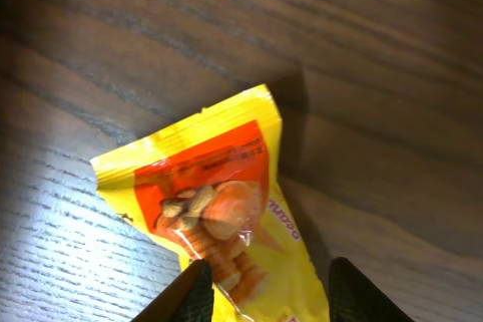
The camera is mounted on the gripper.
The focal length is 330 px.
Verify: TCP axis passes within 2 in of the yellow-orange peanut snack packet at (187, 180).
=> Yes
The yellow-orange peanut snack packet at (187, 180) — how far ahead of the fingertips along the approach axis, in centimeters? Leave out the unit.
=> 2.0
